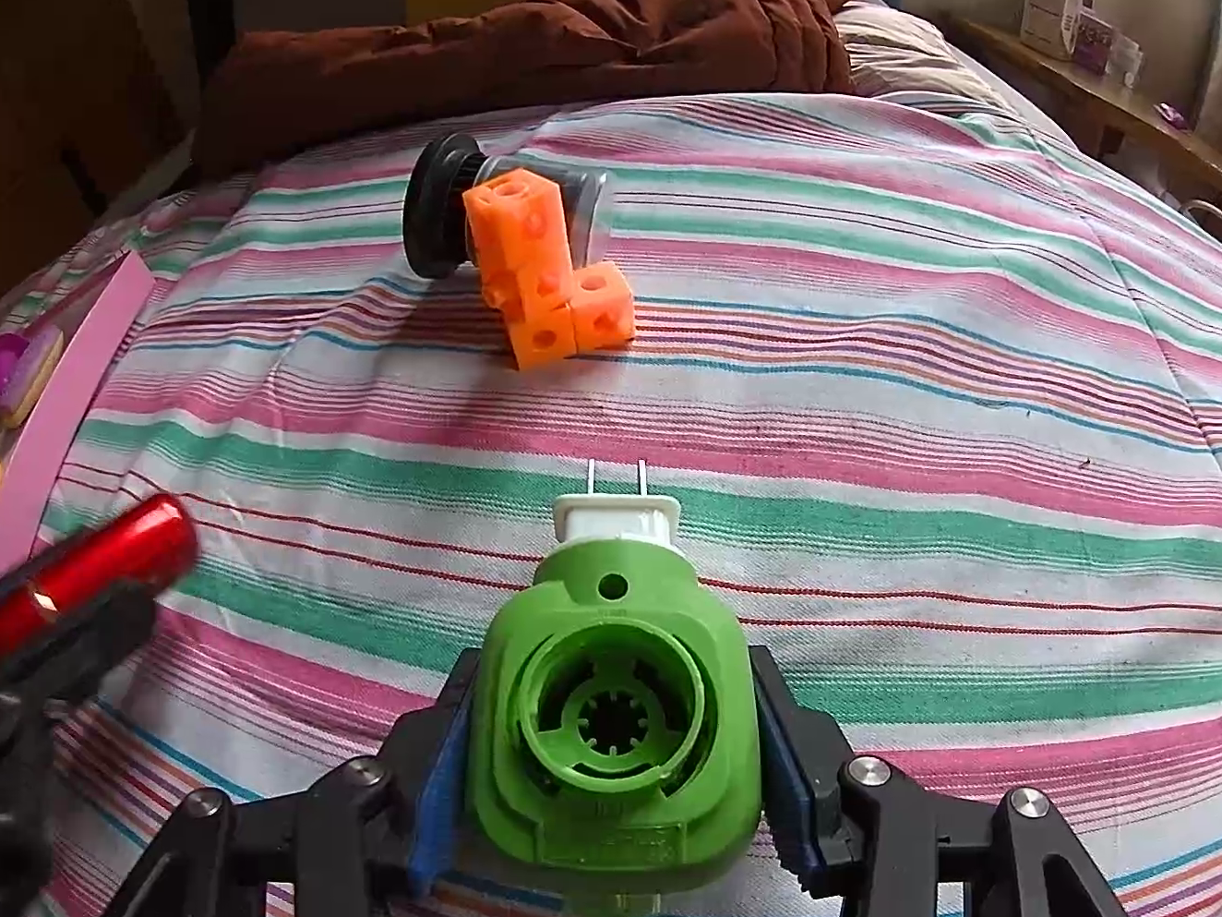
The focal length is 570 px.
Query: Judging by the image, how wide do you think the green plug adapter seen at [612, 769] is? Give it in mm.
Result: Probably around 47 mm.
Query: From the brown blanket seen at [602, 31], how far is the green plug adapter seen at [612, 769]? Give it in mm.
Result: About 397 mm, straight-line.
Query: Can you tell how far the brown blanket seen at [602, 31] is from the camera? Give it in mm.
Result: Close to 269 mm.
